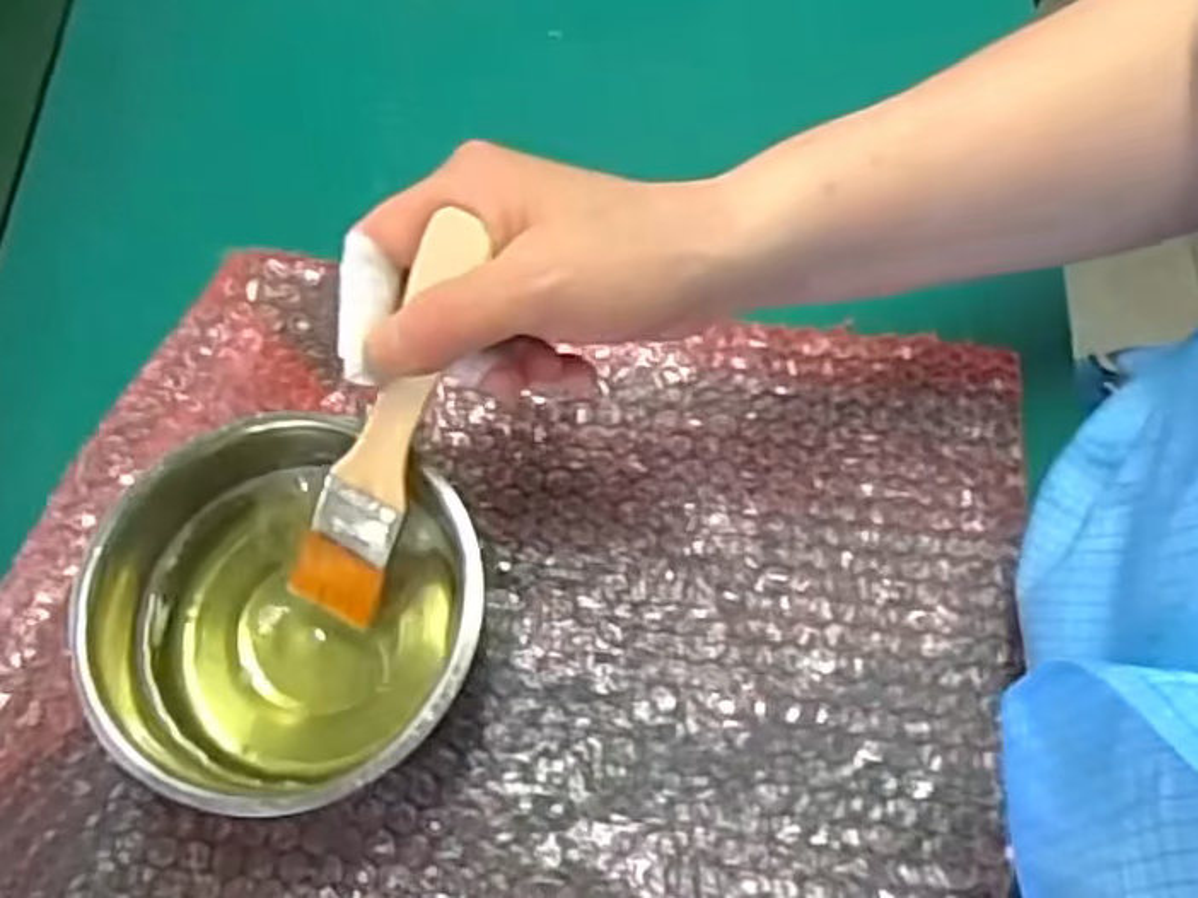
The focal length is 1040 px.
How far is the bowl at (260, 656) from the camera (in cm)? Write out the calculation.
Opposite edges: (67, 618), (483, 618)
Actual size ≈ 14.1 cm
Apparent size = 483 - 67 = 416 px
Depth = focal length × actual size / apparent size = 1040 × 14.1 / 416 = 35.2 cm
